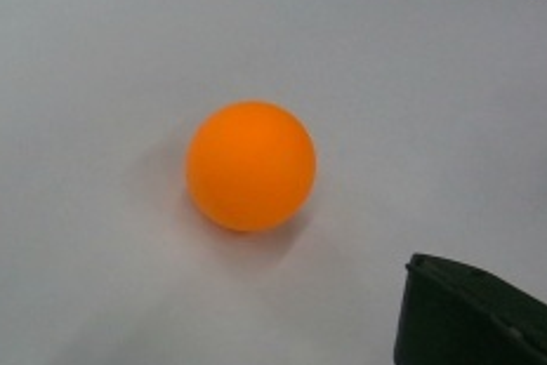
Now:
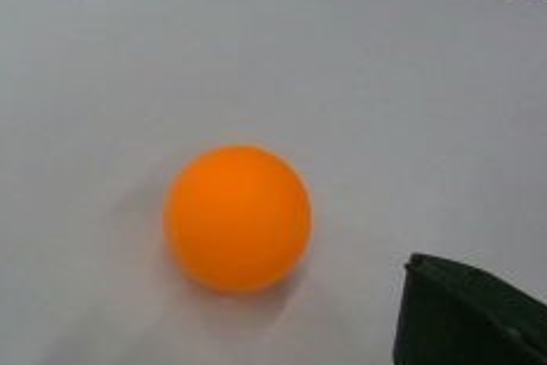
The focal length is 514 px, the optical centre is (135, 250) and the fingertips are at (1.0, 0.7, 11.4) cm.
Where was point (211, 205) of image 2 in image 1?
[230, 151]
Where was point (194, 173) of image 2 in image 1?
[214, 124]
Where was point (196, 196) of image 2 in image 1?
[216, 145]
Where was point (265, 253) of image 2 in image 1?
[276, 194]
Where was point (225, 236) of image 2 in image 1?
[241, 178]
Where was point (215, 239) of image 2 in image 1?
[233, 181]
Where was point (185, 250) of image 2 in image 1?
[205, 194]
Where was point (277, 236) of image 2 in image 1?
[287, 179]
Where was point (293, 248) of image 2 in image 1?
[301, 189]
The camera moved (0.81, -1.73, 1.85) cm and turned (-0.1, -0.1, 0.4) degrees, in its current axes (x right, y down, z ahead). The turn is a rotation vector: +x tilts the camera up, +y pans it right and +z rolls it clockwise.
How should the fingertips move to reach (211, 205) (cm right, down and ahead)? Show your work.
Match in image 1: (230, 151)
Lens distortion: small
Corrected for the turn = (230, 151) rotated by (0.1, 0.1, -0.4) degrees = (230, 149)
Parallax in y = 149 - 205 = -56 px
Pixels from centre = 149 - 250 = -101 px
Depth = (focal length * move down - pixels from centre * move ahead) / parallax = (514 * (-1.73) - (-101) * 1.85) / (-56) = (-889.22 - (-186.85)) / (-56) = -702.37 / (-56) = 12.5 cm
Right of the camera = (x - centre x) * depth / focal length = (211 - 135) * 12.5 / 514 = 1.8 cm
Down from the camera = (y - centre y) * depth / focal length = (205 - 250) * 12.5 / 514 = -1.1 cm
Offset = (right, down, depth) - fingertips = (1.8, -1.1, 12.5) - (1.0, 0.7, 11.4) = (0.8, -1.8, 1.1) cm
Between the fingers? no
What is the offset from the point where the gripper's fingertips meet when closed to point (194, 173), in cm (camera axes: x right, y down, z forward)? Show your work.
Match in image 1: (214, 124)
Lens distortion: small
Corrected for the turn = (214, 124) rotated by (0.1, 0.1, -0.4) degrees = (214, 122)
Parallax in y = 122 - 173 = -51 px
Pixels from centre = 122 - 250 = -128 px
Depth = (focal length * move down - pixels from centre * move ahead) / parallax = (514 * (-1.73) - (-128) * 1.85) / (-51) = (-889.22 - (-236.8)) / (-51) = -652.42 / (-51) = 12.8 cm
Right of the camera = (x - centre x) * depth / focal length = (194 - 135) * 12.8 / 514 = 1.5 cm
Down from the camera = (y - centre y) * depth / focal length = (173 - 250) * 12.8 / 514 = -1.9 cm
Offset = (right, down, depth) - fingertips = (1.5, -1.9, 12.8) - (1.0, 0.7, 11.4) = (0.5, -2.6, 1.4) cm
Between the fingers? no
